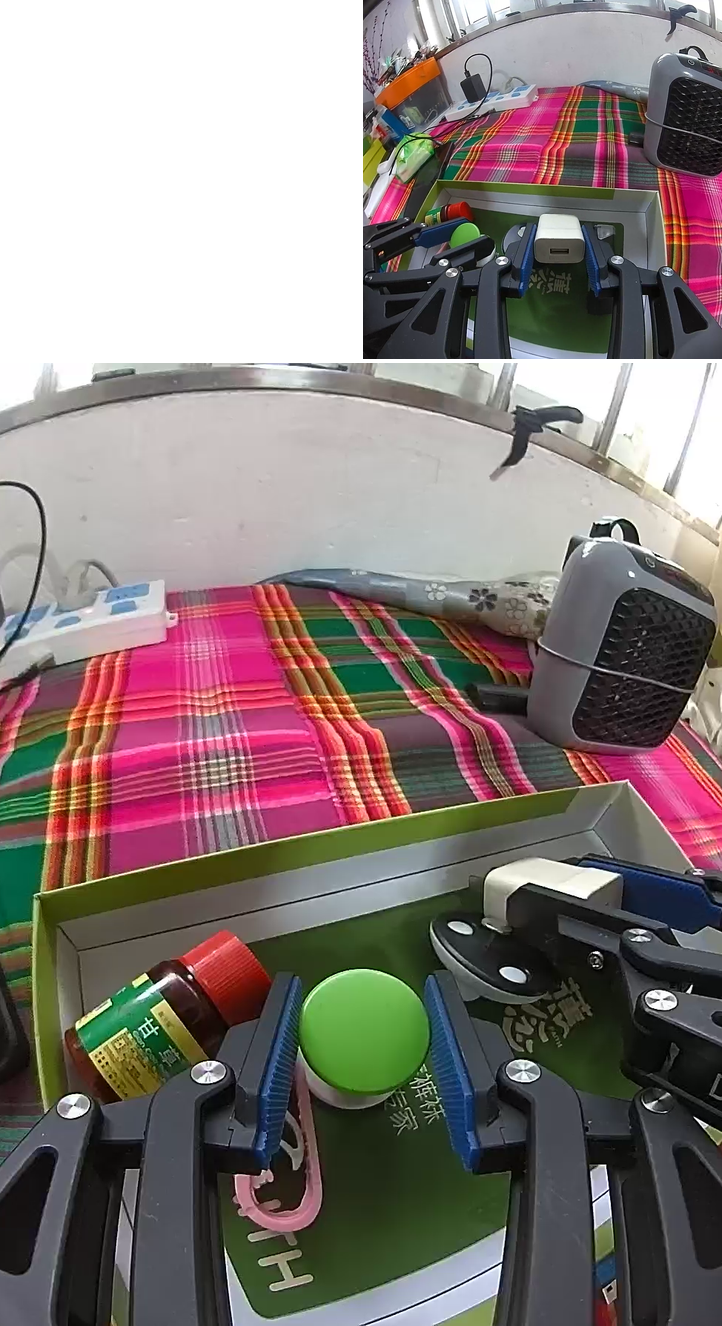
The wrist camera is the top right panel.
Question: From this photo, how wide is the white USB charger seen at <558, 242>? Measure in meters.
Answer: 0.030 m.

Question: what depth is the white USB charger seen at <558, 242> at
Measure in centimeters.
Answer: 10.1 cm.

